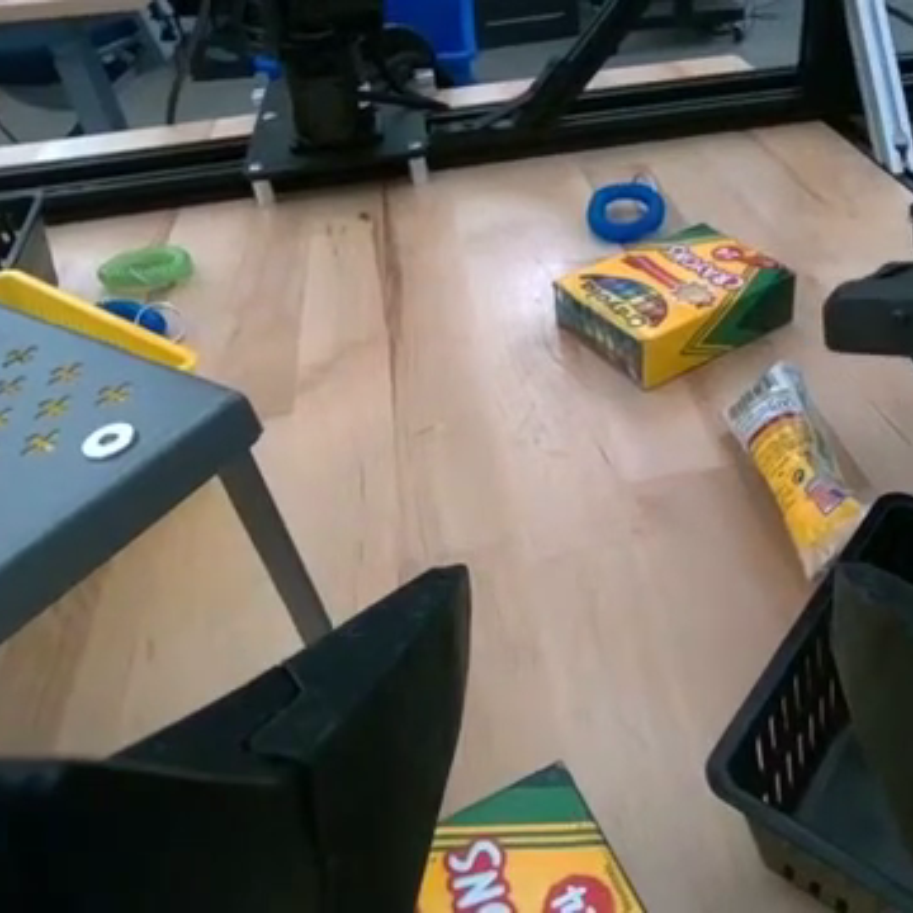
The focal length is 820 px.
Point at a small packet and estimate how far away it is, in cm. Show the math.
Location: (795, 462)
Endpoints: (766, 486), (835, 449)
Span in the image = √((835 - 766)² + (486 - 449)²) = 78 px
Physical span ≈ 3.0 cm
Distance from the camera = focal length × physical span / span in the image = 820 × 3.0 / 78 = 31.5 cm
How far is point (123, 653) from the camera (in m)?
0.28
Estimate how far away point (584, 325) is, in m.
0.40
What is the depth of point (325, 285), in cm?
47.0
